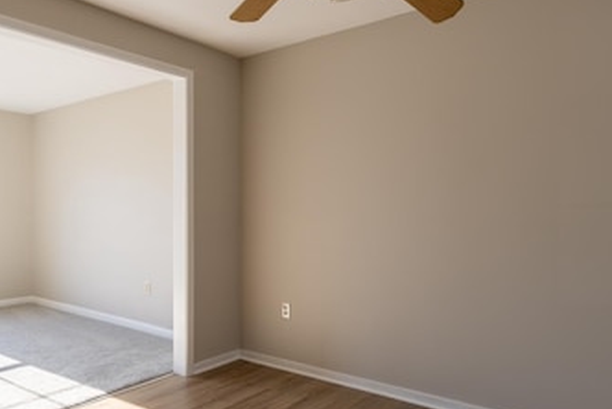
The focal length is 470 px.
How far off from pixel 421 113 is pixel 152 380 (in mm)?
2547

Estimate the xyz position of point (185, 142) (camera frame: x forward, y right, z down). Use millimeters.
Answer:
(3412, -850, -432)

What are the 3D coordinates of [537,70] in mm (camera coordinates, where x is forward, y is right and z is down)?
(2475, 1225, -699)

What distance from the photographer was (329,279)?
3285mm

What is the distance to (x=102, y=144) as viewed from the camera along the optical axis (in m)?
5.19

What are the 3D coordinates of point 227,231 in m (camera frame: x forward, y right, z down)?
(3.70, -0.60, 0.22)

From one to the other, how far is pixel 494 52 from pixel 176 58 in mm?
2070

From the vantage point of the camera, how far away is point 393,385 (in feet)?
9.71

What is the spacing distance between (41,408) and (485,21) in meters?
3.42

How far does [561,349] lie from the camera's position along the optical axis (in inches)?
93.6

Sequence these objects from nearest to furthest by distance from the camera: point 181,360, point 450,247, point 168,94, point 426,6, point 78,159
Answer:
1. point 426,6
2. point 450,247
3. point 181,360
4. point 168,94
5. point 78,159

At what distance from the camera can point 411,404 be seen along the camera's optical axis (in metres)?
2.84

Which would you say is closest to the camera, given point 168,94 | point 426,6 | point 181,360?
point 426,6

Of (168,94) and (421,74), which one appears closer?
(421,74)

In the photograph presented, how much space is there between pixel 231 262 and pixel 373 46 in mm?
1909

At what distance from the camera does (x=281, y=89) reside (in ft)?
11.7

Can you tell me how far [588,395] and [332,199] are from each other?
6.10 ft

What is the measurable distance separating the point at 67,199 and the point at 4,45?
237cm

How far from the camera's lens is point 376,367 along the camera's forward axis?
304cm

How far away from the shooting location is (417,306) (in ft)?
9.43

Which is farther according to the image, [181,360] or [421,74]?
[181,360]

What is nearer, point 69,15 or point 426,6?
point 426,6

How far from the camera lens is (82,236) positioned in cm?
541
